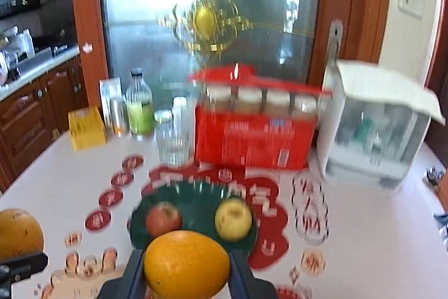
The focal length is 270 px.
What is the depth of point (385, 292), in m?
0.387
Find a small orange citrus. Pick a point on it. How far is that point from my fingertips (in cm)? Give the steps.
Where the fingertips would meet: at (189, 261), depth ≈ 12.9 cm
Small orange citrus: at (187, 266), depth ≈ 10.1 cm
Ahead = object depth - fingertip depth = 10.1 - 12.9 = -2.8 cm
Right of the fingertips ≈ -0.1 cm
Down from the fingertips ≈ -0.6 cm
Distance = √(ahead² + right² + down²) = √((-2.8)² + (-0.1)² + (-0.6)²) = 2.9 cm
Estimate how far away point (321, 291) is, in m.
0.409
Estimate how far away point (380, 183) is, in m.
0.581
